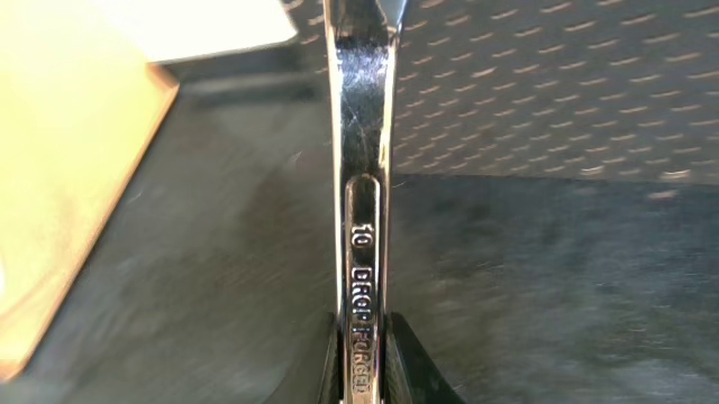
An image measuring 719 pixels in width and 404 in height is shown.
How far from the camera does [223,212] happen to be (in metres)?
0.44

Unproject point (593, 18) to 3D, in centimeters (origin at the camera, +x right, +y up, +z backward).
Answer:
(12.7, 9.7, -19.0)

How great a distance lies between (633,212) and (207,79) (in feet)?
1.99

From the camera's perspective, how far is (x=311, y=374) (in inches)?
2.68

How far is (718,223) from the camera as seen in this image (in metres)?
0.26

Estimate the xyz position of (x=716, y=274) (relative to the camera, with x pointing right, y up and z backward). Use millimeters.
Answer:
(248, -48, -246)

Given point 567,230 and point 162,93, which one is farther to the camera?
point 162,93

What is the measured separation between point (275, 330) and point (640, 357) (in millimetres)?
281

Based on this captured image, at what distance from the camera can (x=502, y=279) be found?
29.2cm

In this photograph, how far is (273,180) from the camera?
440mm

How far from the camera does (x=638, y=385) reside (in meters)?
0.23

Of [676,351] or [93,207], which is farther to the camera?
[93,207]

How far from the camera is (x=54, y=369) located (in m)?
0.41

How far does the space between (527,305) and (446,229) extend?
0.09 m

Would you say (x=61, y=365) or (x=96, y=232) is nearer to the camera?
(x=61, y=365)

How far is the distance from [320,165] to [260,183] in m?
0.08

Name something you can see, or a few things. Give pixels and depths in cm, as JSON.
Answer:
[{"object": "silver wrench", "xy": [362, 146], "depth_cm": 7.3}, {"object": "pegboard", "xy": [562, 91], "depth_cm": 23.1}]

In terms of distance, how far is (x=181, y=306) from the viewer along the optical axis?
39.2 cm
